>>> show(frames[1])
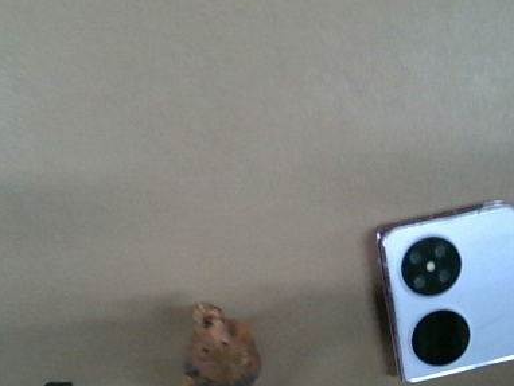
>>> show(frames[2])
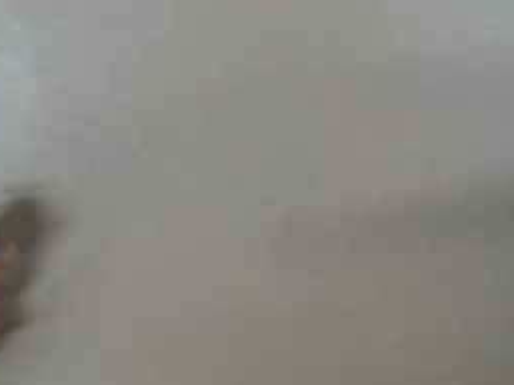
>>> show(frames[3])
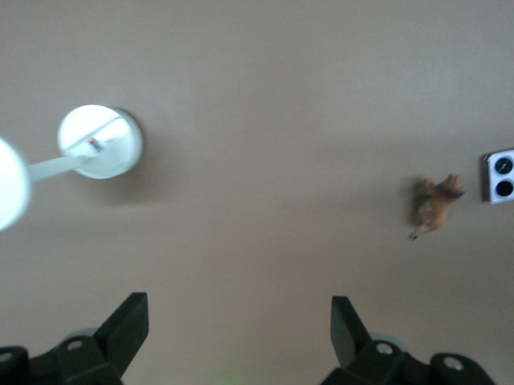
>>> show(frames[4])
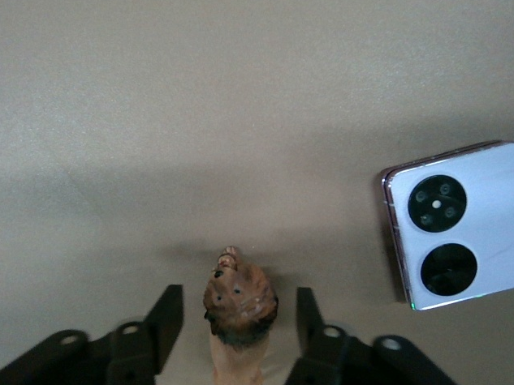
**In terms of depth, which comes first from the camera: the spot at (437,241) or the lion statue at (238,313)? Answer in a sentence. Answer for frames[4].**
It's the lion statue at (238,313).

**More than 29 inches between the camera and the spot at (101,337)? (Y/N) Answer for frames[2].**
N

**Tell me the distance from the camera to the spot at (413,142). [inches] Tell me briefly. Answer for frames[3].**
20.7 inches from the camera.

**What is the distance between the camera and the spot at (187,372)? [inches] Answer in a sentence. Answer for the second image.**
It's roughly 19.3 inches from the lens.

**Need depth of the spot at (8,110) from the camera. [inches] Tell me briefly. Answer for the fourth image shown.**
7.2 inches.

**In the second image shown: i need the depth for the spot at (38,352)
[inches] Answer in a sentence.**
Its depth is about 19.2 inches.

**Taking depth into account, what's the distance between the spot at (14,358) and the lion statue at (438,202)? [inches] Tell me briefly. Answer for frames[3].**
Just about 21.6 inches.

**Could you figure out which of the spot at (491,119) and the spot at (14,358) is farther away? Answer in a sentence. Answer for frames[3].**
The spot at (491,119) is the more distant one.

